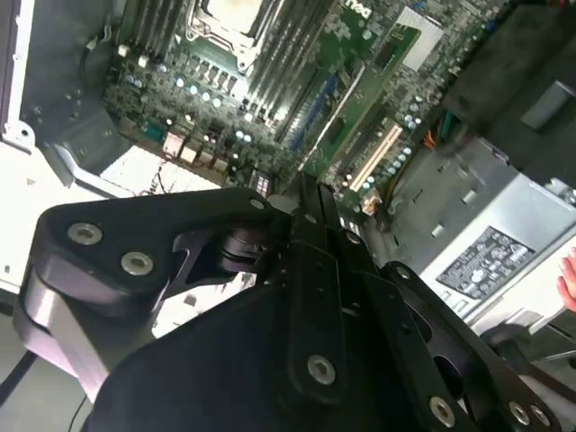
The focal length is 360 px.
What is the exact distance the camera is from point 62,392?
61.15 inches

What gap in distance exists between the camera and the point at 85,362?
0.224ft

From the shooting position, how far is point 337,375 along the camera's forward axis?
6.6 centimetres

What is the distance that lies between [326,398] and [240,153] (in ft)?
1.194

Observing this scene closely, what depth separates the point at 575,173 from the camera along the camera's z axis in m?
0.245

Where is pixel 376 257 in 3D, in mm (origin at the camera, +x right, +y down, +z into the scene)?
(95, 47, 376)

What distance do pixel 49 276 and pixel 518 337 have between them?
0.665 meters

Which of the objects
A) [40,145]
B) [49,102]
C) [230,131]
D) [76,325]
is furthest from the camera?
[230,131]

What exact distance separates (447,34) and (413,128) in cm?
9.1

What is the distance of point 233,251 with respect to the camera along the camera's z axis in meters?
0.113

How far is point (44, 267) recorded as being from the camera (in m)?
0.070

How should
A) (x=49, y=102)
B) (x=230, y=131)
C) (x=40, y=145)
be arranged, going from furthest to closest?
1. (x=230, y=131)
2. (x=49, y=102)
3. (x=40, y=145)

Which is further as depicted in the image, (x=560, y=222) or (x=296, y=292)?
(x=560, y=222)

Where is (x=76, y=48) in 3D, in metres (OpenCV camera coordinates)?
(-0.172, -0.136, 0.290)

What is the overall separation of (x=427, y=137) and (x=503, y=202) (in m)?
0.119

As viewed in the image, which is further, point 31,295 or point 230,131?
point 230,131

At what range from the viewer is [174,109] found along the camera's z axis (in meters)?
0.383

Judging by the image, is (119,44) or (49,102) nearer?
(49,102)

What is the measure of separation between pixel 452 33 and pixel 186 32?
0.253 m

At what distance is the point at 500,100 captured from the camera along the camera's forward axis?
0.266 meters

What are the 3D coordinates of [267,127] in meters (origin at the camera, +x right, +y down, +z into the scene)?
(-0.021, -0.094, 0.389)

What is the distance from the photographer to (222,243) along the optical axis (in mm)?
111

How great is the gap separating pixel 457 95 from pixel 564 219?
135 millimetres
